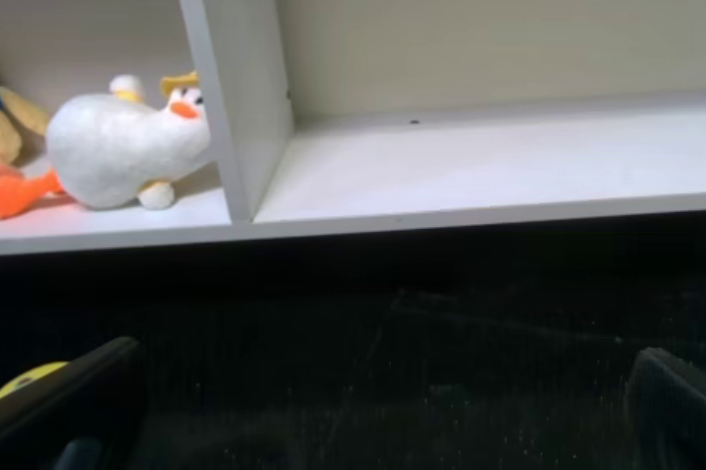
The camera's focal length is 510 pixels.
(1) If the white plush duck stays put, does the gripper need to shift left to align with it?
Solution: Yes
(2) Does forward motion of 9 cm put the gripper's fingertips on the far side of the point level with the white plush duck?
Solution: No
